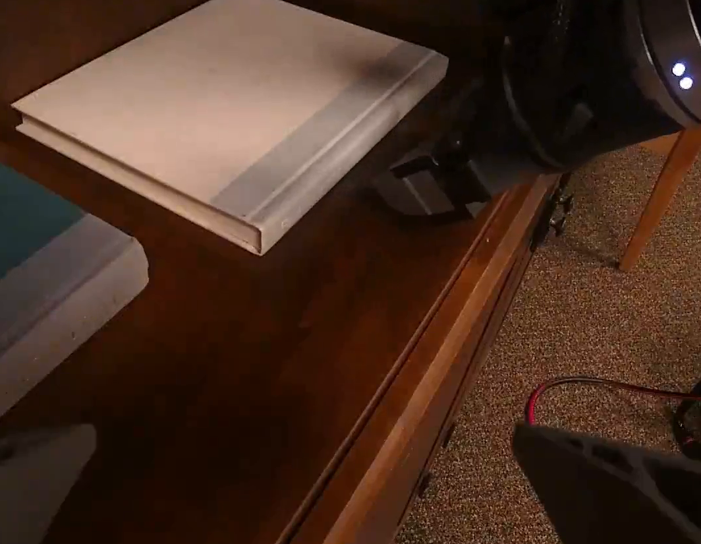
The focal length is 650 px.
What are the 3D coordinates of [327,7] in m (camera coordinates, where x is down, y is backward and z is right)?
(-0.220, -0.522, -0.016)

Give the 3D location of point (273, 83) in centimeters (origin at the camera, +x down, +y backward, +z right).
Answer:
(-12.5, -41.9, -4.9)

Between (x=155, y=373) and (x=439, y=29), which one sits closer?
(x=155, y=373)

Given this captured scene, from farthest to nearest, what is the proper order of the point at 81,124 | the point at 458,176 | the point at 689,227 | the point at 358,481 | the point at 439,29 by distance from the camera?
1. the point at 689,227
2. the point at 439,29
3. the point at 81,124
4. the point at 458,176
5. the point at 358,481

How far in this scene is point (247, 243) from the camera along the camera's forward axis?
335mm

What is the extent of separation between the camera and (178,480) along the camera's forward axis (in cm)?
24.6

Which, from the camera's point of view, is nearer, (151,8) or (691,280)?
(151,8)

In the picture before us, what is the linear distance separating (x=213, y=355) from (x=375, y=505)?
0.10 meters

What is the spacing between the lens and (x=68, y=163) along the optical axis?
36.7 centimetres

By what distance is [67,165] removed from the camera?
1.197 ft

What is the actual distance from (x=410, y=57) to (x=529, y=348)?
961mm

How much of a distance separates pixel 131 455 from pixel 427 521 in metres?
0.88

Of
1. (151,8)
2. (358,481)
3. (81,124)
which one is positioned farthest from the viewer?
(151,8)

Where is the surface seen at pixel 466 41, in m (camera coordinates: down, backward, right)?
(-0.172, -0.476, 0.089)

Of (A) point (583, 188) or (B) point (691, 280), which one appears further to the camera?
(A) point (583, 188)

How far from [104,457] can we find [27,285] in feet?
0.27

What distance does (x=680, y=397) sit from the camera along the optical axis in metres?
1.18

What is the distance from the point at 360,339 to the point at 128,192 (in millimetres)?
161

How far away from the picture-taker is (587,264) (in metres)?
1.51

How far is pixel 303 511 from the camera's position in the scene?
25.0 cm

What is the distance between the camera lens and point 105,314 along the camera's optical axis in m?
0.29

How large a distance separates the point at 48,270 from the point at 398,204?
0.572 feet

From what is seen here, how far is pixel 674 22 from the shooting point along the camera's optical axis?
224 millimetres
